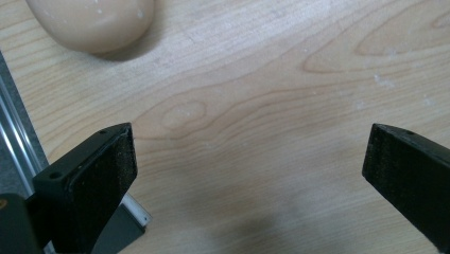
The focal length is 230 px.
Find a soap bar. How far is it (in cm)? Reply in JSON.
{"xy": [92, 20], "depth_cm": 9.3}
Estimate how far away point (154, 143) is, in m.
0.12
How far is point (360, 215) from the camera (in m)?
0.12
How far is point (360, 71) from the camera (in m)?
0.12
